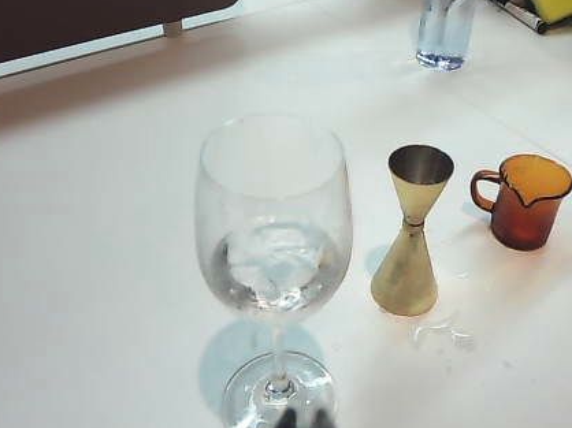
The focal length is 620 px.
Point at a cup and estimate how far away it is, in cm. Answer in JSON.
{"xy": [534, 182], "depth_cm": 52.3}
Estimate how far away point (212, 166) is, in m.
0.284
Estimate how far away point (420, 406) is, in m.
0.408
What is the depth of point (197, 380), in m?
0.411
